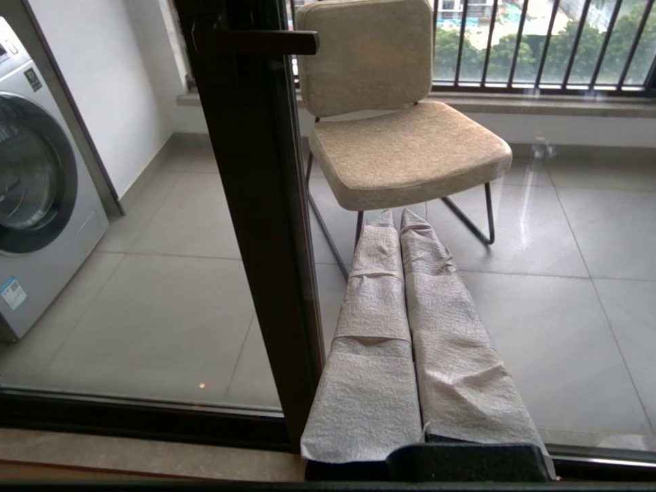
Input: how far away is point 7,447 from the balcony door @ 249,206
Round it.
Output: 111 centimetres
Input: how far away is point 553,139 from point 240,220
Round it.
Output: 185 centimetres
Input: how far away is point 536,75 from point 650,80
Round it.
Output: 51 centimetres
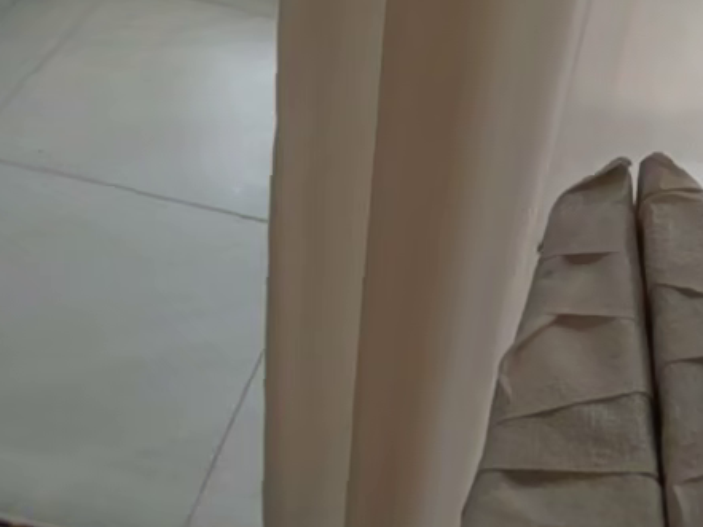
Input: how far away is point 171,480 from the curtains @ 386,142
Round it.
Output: 103 centimetres
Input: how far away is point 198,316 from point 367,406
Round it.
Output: 105 centimetres
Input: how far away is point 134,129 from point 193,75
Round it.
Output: 17 centimetres
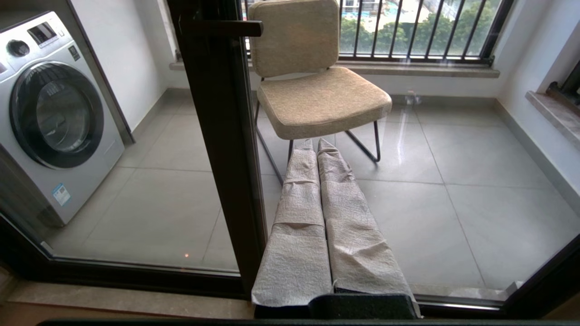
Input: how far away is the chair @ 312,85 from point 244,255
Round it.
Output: 104 centimetres
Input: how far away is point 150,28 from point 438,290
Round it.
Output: 222 centimetres
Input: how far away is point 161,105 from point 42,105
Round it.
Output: 90 centimetres
